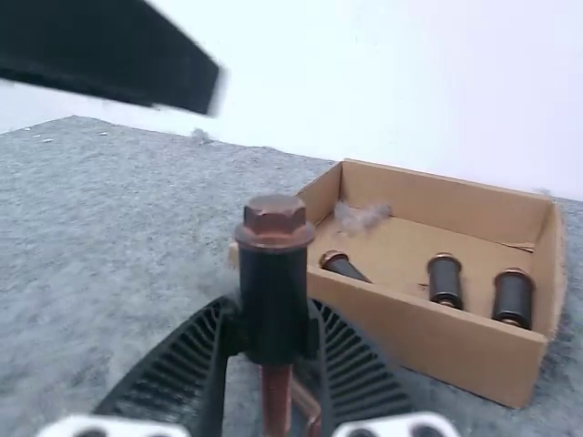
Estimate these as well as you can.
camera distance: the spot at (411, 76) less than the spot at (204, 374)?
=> No
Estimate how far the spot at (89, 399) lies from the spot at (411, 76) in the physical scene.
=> The 3D distance between the spot at (411, 76) and the spot at (89, 399) comes to 36 cm.
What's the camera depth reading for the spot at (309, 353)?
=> The spot at (309, 353) is at a depth of 11 cm.
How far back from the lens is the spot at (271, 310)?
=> The range from the camera to the spot at (271, 310) is 11 cm.
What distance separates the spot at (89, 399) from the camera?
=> Along the camera's viewing axis, the spot at (89, 399) is 19 cm out.
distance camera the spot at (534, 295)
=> By my estimate, the spot at (534, 295) is 22 cm from the camera.
